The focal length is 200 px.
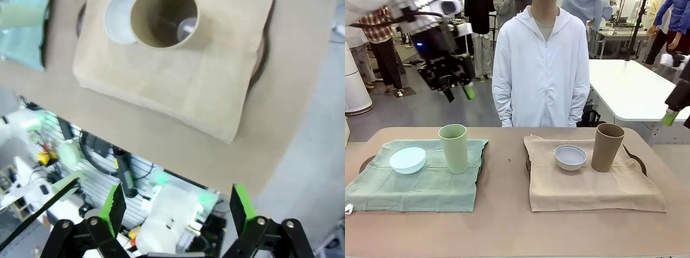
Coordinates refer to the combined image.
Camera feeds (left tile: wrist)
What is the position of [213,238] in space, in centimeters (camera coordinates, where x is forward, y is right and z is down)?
(139.4, 30.9, 84.2)

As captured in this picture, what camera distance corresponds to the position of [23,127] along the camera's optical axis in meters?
0.711

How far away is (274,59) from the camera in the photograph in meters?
0.307

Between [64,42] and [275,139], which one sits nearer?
[275,139]

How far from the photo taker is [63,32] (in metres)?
0.427

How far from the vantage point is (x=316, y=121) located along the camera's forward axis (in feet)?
3.667

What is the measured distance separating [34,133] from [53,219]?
0.641 metres

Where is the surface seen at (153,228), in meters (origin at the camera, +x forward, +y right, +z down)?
(0.471, -0.057, 0.250)

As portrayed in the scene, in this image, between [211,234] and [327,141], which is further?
[211,234]

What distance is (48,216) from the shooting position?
1.038 meters

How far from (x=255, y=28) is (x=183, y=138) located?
0.877ft

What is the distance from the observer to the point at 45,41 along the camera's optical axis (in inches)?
18.01

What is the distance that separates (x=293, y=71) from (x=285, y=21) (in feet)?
0.312

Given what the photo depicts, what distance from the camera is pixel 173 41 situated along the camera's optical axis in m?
0.344

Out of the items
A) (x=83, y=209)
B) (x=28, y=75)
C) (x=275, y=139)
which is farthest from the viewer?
(x=83, y=209)

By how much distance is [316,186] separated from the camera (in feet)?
4.116

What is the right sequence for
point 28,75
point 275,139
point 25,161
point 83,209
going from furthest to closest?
1. point 25,161
2. point 83,209
3. point 28,75
4. point 275,139

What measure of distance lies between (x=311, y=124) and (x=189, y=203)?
1092 mm

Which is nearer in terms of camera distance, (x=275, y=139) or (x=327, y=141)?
(x=275, y=139)

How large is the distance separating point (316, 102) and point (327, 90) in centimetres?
12.6

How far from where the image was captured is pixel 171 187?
0.632 metres

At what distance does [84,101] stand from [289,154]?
1362mm

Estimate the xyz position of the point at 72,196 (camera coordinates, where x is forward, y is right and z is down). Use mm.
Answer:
(869, -524, 321)
